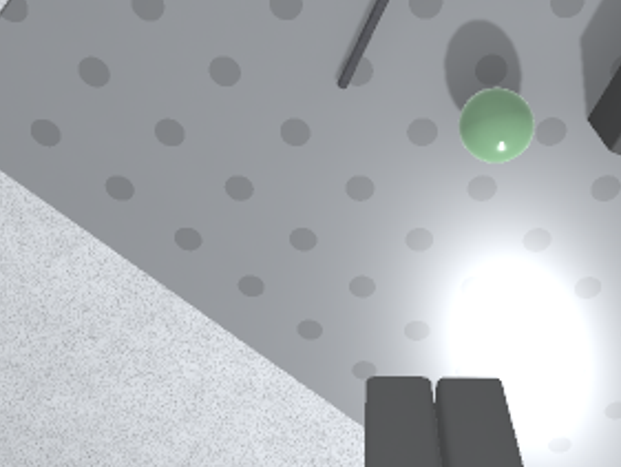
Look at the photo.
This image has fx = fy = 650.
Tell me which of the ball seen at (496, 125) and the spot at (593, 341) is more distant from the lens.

the spot at (593, 341)

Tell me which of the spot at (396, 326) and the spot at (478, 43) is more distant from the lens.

the spot at (396, 326)

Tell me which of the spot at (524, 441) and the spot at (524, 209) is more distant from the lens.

the spot at (524, 441)

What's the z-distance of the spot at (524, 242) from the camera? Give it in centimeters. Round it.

roughly 39 cm

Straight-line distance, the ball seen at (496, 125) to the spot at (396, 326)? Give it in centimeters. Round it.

roughly 17 cm

